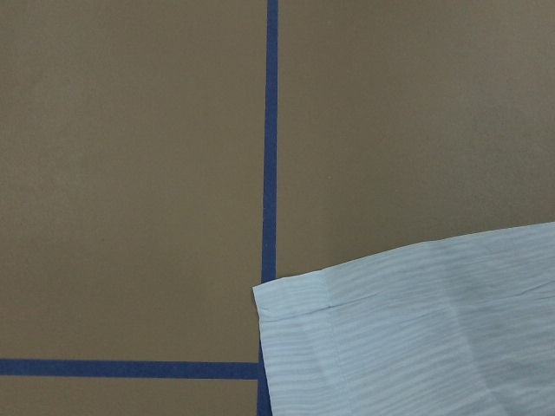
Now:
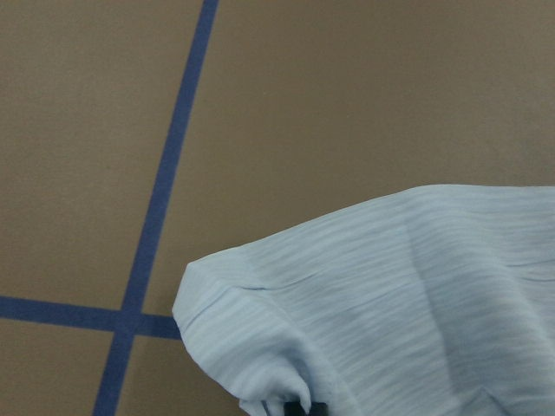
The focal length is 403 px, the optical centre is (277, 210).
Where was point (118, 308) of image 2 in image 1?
[256, 360]
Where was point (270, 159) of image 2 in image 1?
[345, 228]
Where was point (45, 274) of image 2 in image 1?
[195, 339]
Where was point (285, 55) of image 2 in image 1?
[342, 138]
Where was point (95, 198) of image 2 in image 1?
[219, 274]
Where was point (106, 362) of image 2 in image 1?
[255, 401]
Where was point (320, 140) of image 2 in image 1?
[381, 208]
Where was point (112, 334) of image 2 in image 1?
[255, 379]
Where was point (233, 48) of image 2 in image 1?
[300, 136]
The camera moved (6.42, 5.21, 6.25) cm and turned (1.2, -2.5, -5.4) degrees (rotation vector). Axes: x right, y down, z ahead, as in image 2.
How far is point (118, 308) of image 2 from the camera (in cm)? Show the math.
Same point in image 1: (256, 360)
Lens distortion: small
Without the rotation = (256, 360) rotated by (-1.2, 2.5, 5.4) degrees = (259, 368)
Parallax in x = 259 - 118 = 141 px
Pixels from centre = 259 - 277 = -18 px
Depth = (focal length * move right - pixels from centre * move ahead) / parallax = (403 * 6.42 - (-18) * 6.25) / 141 = (2587.26 - (-112.5)) / 141 = 2699.76 / 141 = 19.1 cm
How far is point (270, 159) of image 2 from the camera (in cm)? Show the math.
Same point in image 1: (345, 228)
Lens distortion: small
Without the rotation = (345, 228) rotated by (-1.2, 2.5, 5.4) degrees = (361, 244)
Parallax in x = 361 - 270 = 91 px
Pixels from centre = 361 - 277 = 84 px
Depth = (focal length * move right - pixels from centre * move ahead) / parallax = (403 * 6.42 - 84 * 6.25) / 91 = (2587.26 - 525) / 91 = 2062.26 / 91 = 22.7 cm
